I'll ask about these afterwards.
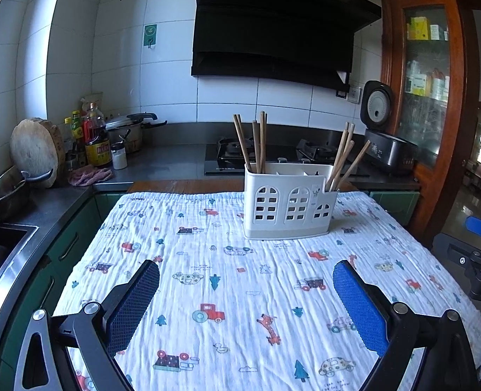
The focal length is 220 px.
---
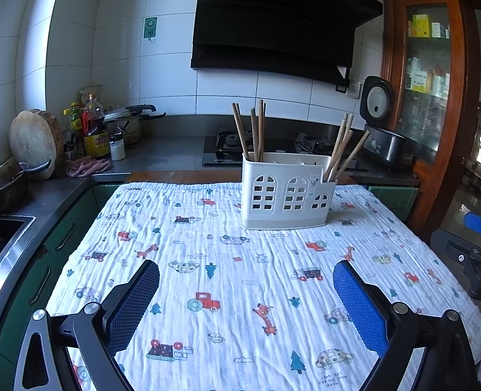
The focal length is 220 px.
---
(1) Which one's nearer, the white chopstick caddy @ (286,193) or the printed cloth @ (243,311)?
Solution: the printed cloth
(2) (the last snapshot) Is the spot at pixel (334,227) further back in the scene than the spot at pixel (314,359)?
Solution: yes
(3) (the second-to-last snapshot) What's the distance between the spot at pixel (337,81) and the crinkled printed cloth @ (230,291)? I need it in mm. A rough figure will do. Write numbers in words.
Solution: one thousand two hundred fifty-eight millimetres
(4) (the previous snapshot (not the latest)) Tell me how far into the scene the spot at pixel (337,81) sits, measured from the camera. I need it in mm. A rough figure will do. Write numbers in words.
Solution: one thousand sixty-four millimetres
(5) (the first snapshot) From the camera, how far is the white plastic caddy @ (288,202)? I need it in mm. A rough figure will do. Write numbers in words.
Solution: four hundred five millimetres
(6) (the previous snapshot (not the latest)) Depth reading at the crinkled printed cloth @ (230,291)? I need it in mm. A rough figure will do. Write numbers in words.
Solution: three hundred seventeen millimetres
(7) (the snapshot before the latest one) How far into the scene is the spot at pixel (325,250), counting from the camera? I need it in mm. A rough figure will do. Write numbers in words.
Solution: four hundred thirteen millimetres
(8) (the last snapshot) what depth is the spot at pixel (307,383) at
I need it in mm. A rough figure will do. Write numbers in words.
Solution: one hundred seventy-one millimetres
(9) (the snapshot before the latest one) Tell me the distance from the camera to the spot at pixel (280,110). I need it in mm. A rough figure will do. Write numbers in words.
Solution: one thousand one hundred eighty millimetres
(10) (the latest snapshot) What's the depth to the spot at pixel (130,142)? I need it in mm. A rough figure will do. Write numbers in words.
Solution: nine hundred sixty-three millimetres
